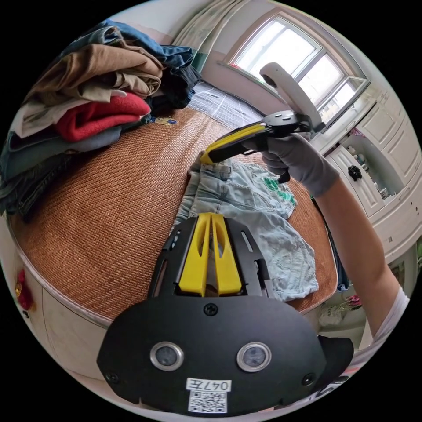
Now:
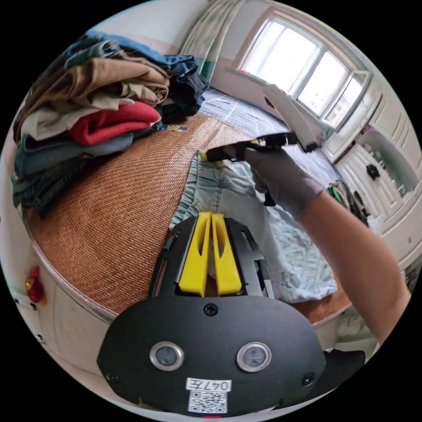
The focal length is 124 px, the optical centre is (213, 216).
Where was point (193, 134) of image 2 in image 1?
[182, 128]
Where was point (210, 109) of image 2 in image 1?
[198, 102]
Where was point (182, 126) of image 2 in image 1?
[171, 120]
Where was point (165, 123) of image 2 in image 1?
[154, 115]
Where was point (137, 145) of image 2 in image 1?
[124, 139]
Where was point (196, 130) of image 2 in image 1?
[185, 124]
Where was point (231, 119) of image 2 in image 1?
[218, 114]
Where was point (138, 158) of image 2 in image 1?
[126, 154]
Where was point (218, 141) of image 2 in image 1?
[206, 137]
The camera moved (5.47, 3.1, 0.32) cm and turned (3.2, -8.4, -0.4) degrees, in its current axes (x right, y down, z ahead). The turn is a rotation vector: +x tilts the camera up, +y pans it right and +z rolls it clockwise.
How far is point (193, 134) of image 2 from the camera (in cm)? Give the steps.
In image 1: (182, 128)
Lens distortion: too large to triangulate
Estimated depth ≈ 99.3 cm
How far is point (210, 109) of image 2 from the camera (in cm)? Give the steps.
In image 1: (198, 102)
Lens distortion: too large to triangulate
Estimated depth ≈ 172.3 cm
